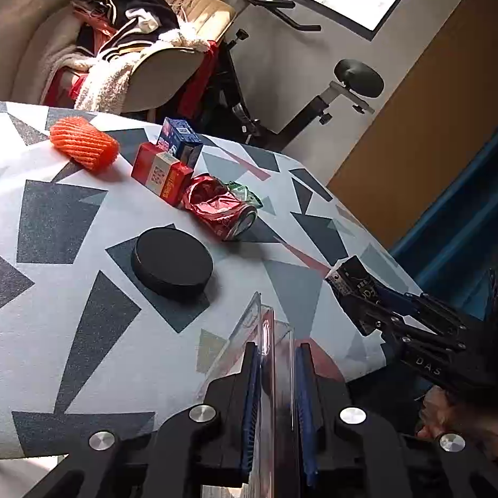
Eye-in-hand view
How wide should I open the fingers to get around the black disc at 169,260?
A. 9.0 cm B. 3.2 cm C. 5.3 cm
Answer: A
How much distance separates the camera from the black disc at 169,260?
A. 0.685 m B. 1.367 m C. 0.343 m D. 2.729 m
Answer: C
